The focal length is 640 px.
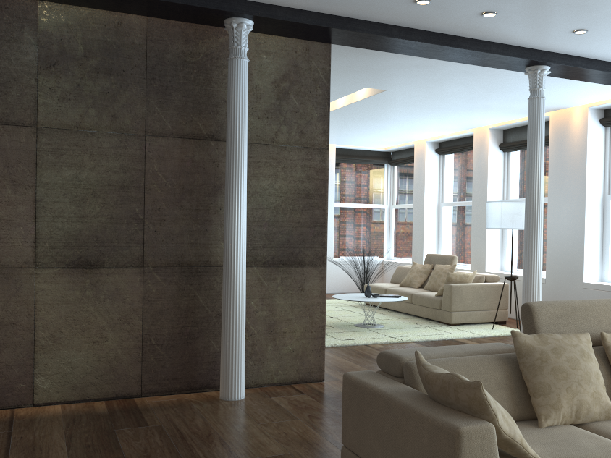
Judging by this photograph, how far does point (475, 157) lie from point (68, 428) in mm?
8192

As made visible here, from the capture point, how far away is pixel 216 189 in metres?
5.14

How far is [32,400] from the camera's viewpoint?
15.2 ft

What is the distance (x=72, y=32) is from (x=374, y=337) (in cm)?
475

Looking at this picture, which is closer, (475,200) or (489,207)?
(489,207)

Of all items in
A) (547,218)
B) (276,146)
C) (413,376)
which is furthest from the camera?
(547,218)

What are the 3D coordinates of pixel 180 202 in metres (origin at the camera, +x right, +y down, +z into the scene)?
(-0.97, -0.20, 5.03)

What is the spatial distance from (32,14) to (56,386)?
266cm

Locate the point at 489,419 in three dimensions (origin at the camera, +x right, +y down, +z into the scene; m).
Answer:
(0.72, 0.74, 2.48)

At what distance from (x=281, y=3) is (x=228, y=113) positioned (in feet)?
2.97

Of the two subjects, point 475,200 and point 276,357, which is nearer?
point 276,357

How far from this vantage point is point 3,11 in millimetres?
4555

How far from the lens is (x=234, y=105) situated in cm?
490

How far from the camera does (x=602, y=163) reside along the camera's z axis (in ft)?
28.1

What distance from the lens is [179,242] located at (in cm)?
503

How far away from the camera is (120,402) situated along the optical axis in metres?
4.79

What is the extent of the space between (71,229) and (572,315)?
3.44 m

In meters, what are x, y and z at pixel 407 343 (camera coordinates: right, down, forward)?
(1.19, 1.34, 7.46)

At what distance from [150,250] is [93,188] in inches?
24.6

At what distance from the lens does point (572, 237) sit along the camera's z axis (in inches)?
341

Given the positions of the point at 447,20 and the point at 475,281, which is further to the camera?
the point at 475,281

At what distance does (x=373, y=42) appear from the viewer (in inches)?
212

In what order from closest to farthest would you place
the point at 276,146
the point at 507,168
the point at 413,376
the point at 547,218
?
the point at 413,376 < the point at 276,146 < the point at 547,218 < the point at 507,168
